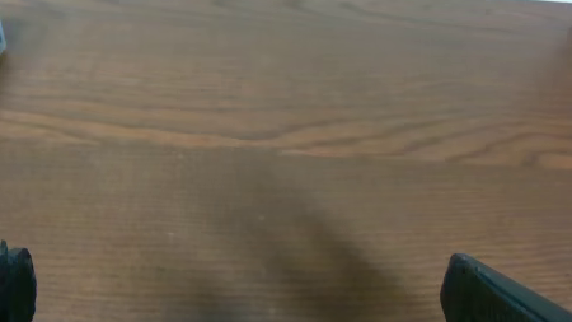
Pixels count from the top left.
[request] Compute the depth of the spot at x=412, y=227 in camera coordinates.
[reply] around 0.303 meters
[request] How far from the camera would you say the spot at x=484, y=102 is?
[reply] around 0.429 meters
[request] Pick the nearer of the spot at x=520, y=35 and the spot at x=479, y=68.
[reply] the spot at x=479, y=68
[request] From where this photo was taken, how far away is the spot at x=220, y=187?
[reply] around 0.297 meters
